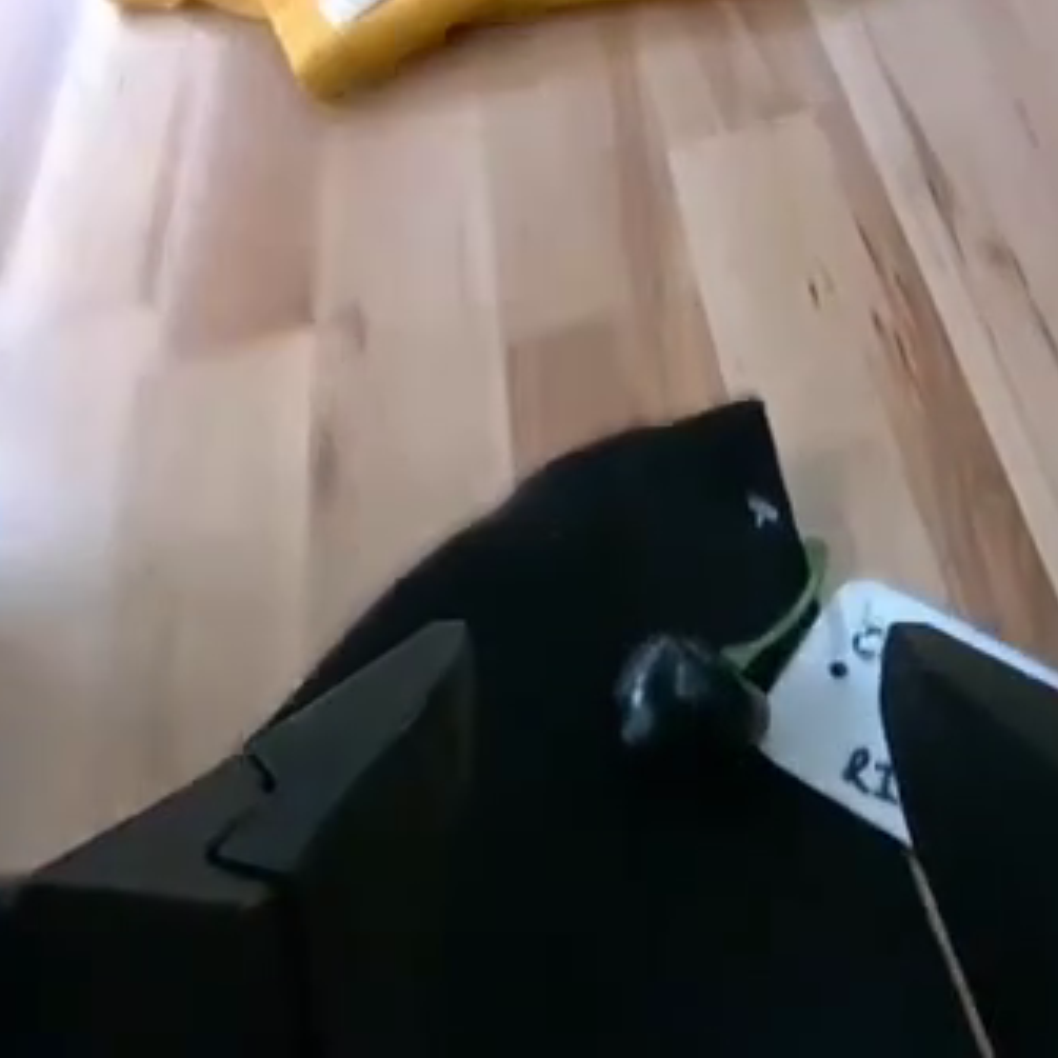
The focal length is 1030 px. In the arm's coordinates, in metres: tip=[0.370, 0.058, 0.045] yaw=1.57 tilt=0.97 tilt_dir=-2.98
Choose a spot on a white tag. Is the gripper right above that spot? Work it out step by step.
White tag: at (825, 737)
Spot straight below the gripper: (755, 825)
Error right in the image ≈ 0.012 m
Error up in the image ≈ 0.013 m
Image right, in the arm's axes = (cos(yaw), sin(yaw)) = (cos(1.57), sin(1.57)) = (0.001, 1.000)
Image up, in the arm's axes = (-sin(yaw), cos(yaw)) = (-1.000, 0.001)
Move = error right · image right + error up · image up = 0.012 · (0.001, 1.000) + 0.013 · (-1.000, 0.001) = (-0.013, 0.012) m
New position = tip + move = (0.370, 0.058) + (-0.013, 0.012) = (0.357, 0.070) m
Length of the move = √((-0.013)² + 0.012²) = 0.018 m
Lined up (within 0.02 m)? 0.018 < 0.02, so yes
